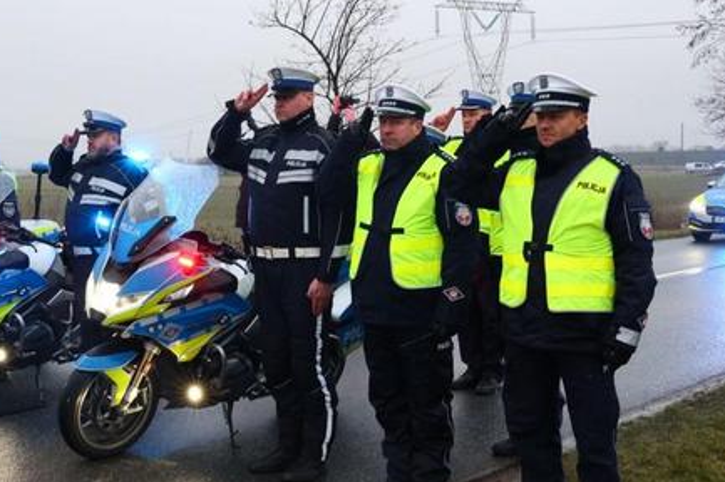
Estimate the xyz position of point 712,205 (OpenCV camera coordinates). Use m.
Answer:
(6.56, -0.69, 16.59)

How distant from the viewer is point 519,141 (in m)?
3.79

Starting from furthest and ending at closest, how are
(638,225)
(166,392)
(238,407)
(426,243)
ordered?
(238,407) > (166,392) > (426,243) > (638,225)

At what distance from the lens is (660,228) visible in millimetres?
21748

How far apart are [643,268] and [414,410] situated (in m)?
1.38

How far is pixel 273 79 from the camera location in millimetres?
4632

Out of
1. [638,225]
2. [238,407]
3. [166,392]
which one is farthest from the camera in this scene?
[238,407]

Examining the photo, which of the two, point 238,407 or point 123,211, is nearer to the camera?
point 123,211

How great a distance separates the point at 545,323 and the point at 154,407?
2.54 metres

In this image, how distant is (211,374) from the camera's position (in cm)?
484

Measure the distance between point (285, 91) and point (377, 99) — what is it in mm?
682

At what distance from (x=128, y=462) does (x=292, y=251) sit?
157 cm

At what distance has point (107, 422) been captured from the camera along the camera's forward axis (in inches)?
189

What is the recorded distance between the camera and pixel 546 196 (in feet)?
11.5

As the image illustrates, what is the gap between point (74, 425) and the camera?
460 cm

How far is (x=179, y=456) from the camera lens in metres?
5.00

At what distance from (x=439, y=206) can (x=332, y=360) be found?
6.23ft

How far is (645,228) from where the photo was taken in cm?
336

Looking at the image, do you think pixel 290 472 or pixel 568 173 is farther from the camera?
pixel 290 472

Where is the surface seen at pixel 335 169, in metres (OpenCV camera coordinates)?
(-0.14, -0.37, 4.35)

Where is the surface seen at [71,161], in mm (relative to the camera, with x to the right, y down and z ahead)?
(-2422, -661, 6855)

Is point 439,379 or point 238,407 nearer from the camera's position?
point 439,379

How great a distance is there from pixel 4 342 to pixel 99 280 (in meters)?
1.48
